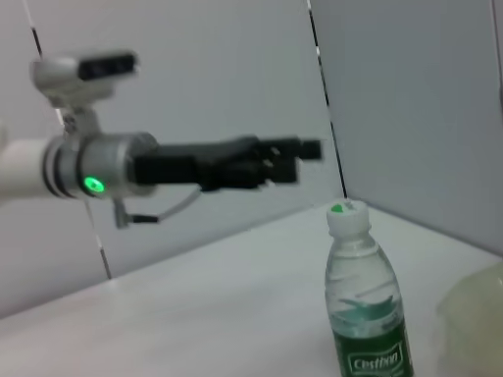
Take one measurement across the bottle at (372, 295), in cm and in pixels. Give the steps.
True span ≈ 5.7 cm
Endpoints: (325, 303), (399, 291)
Span in the image = √((399 - 325)² + (303 - 291)²) = 75 px
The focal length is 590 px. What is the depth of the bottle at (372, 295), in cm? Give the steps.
Depth = focal length · true span / span in the image = 590 · 5.7 / 75 = 44.8 cm
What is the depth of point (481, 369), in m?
0.505
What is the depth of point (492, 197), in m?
0.698
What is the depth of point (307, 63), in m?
0.981
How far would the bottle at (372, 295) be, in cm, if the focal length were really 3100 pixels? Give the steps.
Depth = focal length · true span / span in the image = 3100 · 5.7 / 75 = 235.6 cm
